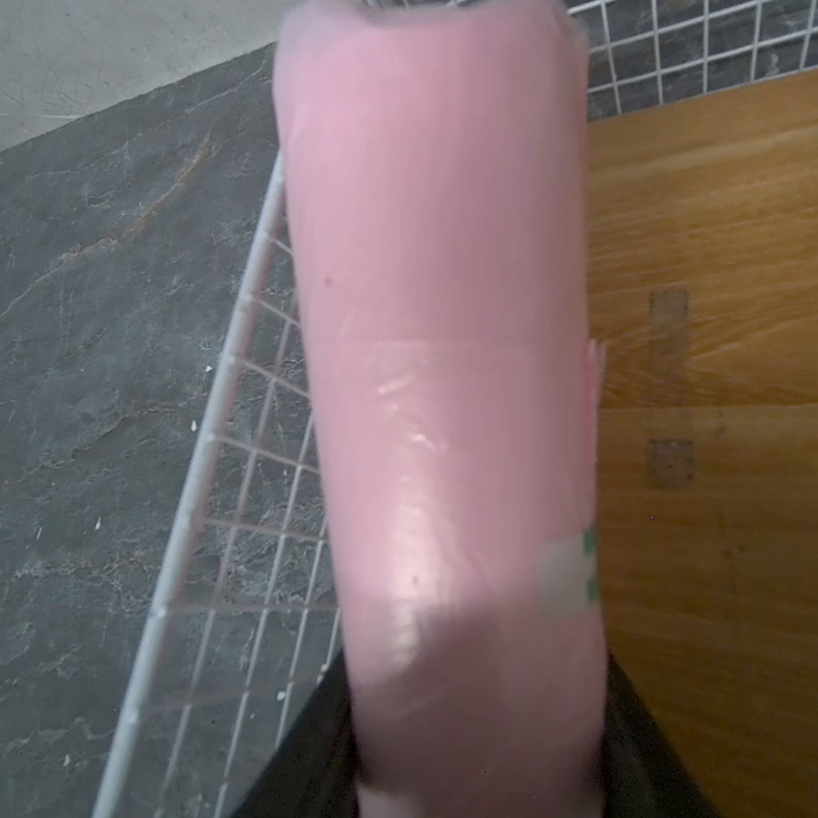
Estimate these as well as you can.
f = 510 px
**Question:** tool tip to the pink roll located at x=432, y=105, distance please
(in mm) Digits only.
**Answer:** 88

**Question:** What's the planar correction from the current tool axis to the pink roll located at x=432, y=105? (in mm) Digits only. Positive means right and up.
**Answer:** [-7, 88]

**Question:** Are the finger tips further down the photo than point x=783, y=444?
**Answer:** yes

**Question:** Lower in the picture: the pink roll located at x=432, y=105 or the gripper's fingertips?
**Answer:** the gripper's fingertips

